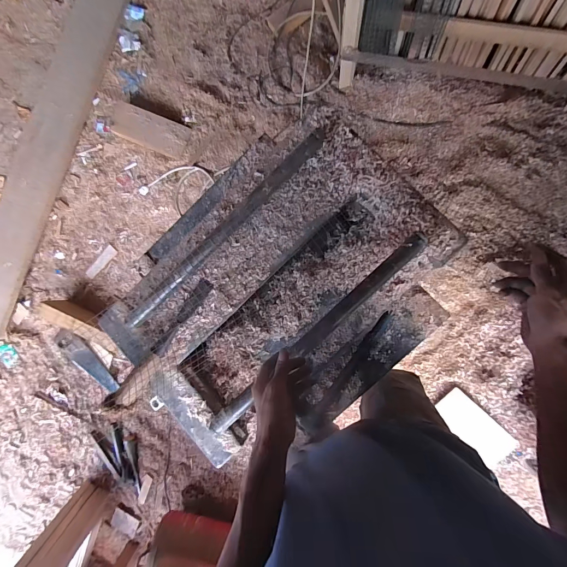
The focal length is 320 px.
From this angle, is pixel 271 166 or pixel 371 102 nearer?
pixel 271 166

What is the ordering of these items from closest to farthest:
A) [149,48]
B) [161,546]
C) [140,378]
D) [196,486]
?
[140,378], [161,546], [196,486], [149,48]

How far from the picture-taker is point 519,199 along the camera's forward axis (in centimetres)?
119.9

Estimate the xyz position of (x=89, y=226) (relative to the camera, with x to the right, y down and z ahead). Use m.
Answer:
(-0.976, -0.284, 1.595)

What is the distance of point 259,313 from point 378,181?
14.09 inches

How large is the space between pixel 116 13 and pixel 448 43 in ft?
5.12

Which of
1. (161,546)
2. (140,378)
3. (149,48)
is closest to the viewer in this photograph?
(140,378)

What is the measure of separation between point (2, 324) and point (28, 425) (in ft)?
1.79

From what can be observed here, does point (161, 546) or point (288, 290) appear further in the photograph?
point (161, 546)

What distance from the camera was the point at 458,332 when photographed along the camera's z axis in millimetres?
1222

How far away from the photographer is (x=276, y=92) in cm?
139.7

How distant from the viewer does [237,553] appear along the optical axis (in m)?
0.36

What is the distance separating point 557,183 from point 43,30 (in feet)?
8.28

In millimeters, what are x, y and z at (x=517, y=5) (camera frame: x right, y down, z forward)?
(741, -879, 1005)

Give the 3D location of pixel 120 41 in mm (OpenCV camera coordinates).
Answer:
(-797, -1189, 1558)

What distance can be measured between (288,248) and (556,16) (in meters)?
1.21

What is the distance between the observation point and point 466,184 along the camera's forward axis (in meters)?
1.20

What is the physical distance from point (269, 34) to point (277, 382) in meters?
1.63

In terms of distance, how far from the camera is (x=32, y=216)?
160.5cm

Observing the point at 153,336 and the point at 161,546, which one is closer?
the point at 153,336

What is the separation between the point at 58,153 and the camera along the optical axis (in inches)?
63.24

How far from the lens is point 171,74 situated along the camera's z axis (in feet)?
5.04

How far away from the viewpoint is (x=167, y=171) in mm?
1516
